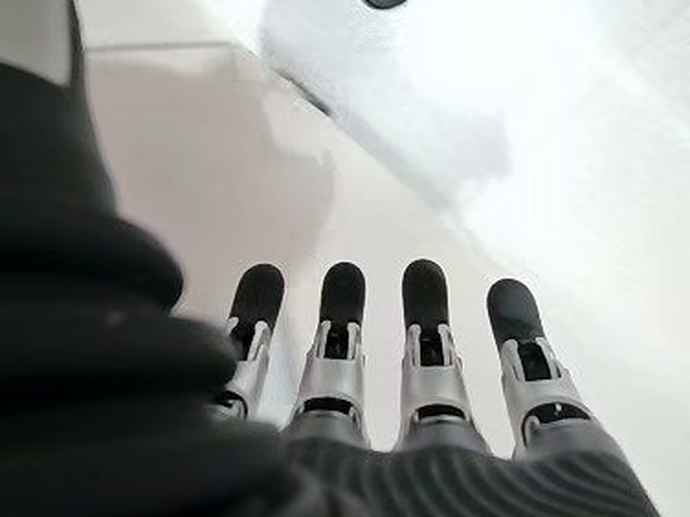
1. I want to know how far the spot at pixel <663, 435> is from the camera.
68.6 centimetres
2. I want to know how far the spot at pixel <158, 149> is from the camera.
22.4 centimetres
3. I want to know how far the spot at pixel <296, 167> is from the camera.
35.3 centimetres
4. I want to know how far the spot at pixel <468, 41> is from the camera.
55.7 centimetres
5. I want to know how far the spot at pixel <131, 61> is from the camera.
26.7 centimetres
